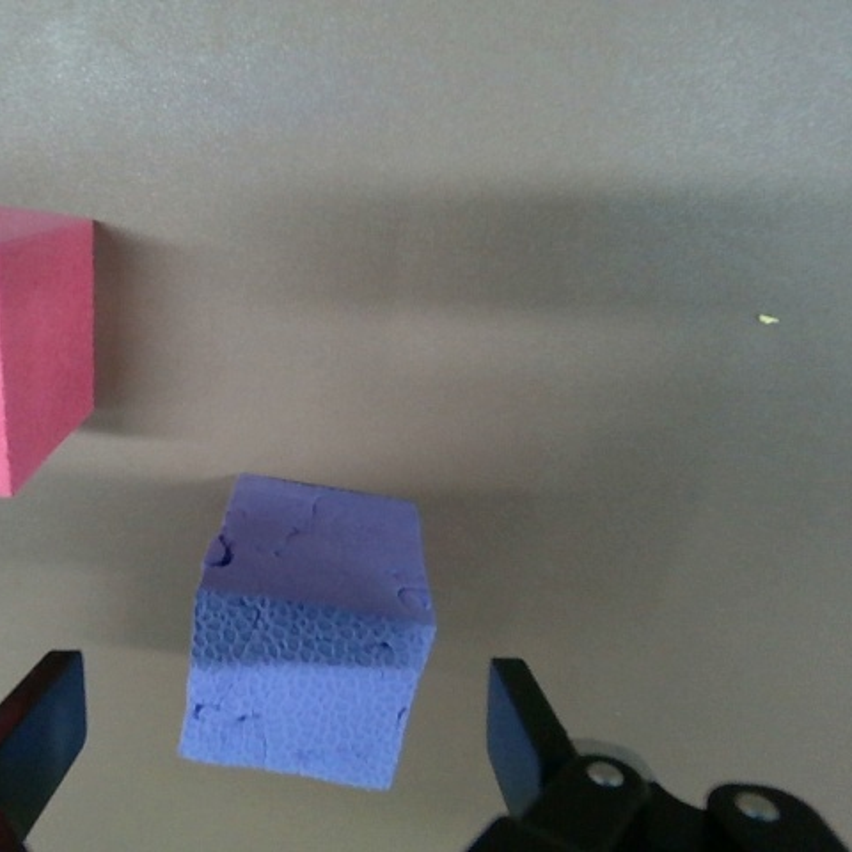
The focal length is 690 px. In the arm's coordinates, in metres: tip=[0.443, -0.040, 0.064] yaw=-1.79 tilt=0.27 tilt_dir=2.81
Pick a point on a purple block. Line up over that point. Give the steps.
Purple block: pixel (315, 616)
Going straight down, the gripper lands at: (291, 660)
Error right in the image ≈ 0.006 m
Error up in the image ≈ 0.013 m
Image right, in the arm's axes = (cos(yaw), sin(yaw)) = (cos(-1.79), sin(-1.79)) = (-0.217, -0.976)
Image up, in the arm's axes = (-sin(yaw), cos(yaw)) = (0.976, -0.217)
Move = error right · image right + error up · image up = 0.006 · (-0.217, -0.976) + 0.013 · (0.976, -0.217) = (0.011, -0.009) m
Target = tip + move = (0.443, -0.040) + (0.011, -0.009) = (0.454, -0.049) m
Length of the move = √(0.011² + (-0.009)²) = 0.014 m
Lined up already (within 0.02 m)? 0.014 < 0.02, so yes
